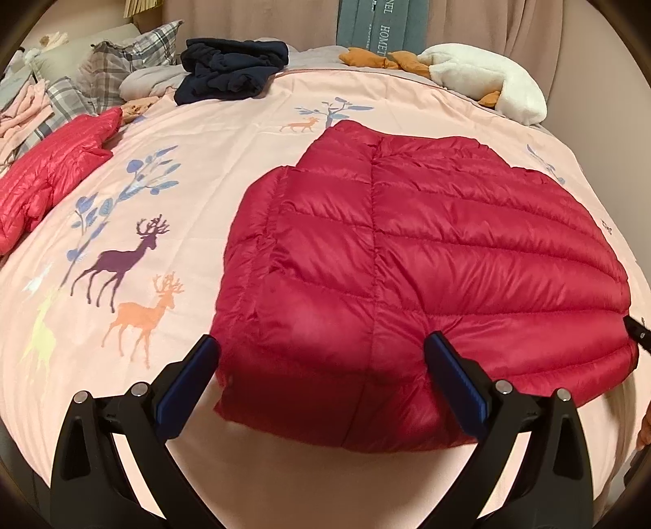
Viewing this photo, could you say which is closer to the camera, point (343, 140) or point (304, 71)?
point (343, 140)

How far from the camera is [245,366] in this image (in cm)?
9.0

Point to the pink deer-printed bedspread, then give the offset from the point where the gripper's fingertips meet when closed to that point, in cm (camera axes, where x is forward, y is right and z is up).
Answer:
(228, 134), offset (21.5, -15.2, 24.3)

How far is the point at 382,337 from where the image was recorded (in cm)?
9.3

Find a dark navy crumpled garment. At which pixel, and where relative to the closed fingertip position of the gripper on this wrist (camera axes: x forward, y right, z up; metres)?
[231,68], offset (0.308, -0.219, 0.506)

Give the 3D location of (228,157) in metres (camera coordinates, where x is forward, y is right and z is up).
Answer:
(0.295, -0.125, 0.142)

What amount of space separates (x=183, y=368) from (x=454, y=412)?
100 mm

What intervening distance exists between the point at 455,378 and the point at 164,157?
42.3 centimetres

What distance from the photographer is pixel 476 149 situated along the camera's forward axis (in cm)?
18.2

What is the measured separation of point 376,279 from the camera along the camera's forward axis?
0.341ft

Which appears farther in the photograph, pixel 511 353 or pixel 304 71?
pixel 304 71

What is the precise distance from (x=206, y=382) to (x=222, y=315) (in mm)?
34

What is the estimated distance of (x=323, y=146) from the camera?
0.174 m

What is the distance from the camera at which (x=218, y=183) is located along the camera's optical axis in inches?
10.01

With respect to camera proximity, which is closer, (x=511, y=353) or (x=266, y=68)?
(x=511, y=353)

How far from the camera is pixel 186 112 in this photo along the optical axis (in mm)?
436

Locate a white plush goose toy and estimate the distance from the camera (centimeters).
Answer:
(483, 77), 49.2 centimeters

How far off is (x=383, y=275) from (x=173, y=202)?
23.7cm

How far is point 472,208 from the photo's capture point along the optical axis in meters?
0.119

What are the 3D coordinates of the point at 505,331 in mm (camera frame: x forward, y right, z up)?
(88, 82, -30)
